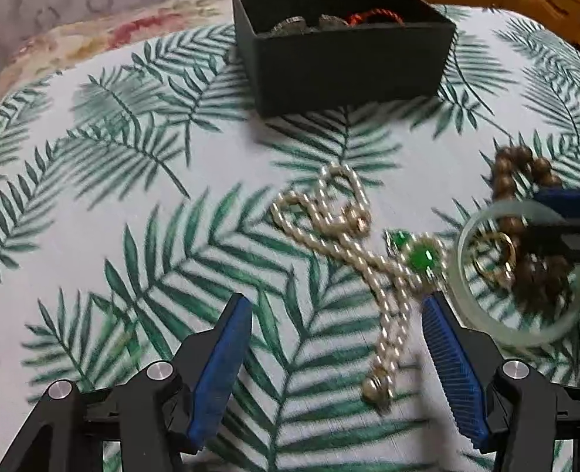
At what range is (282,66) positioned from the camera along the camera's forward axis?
18.2cm

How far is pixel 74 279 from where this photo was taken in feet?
0.505

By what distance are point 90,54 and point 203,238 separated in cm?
109.3

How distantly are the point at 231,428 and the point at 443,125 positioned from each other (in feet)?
0.676

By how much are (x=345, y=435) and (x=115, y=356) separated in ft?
0.316

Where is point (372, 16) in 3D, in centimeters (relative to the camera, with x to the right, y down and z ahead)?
(6.6, -18.6, 26.1)

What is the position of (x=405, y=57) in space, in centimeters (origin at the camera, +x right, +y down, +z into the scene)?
(6.8, -10.8, 19.2)

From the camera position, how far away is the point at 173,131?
0.689 feet

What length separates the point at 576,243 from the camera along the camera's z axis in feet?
0.372

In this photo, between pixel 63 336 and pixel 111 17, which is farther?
pixel 111 17

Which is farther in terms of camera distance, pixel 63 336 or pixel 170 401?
pixel 63 336

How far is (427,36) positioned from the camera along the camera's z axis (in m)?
0.181

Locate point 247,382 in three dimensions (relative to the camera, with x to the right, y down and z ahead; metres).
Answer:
(-0.017, 0.056, 0.129)

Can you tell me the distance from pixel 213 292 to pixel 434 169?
13.2cm

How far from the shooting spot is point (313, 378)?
0.423ft

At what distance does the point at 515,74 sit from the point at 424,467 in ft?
1.009

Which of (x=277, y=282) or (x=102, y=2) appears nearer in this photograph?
(x=277, y=282)

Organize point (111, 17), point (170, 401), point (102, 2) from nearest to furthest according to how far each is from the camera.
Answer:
point (170, 401), point (111, 17), point (102, 2)

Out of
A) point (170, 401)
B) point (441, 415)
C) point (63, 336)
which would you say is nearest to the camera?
point (170, 401)

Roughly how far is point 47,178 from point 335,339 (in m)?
0.199

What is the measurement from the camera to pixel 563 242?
4.65 inches

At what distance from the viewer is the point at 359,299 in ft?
0.480

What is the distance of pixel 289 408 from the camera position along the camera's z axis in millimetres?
123
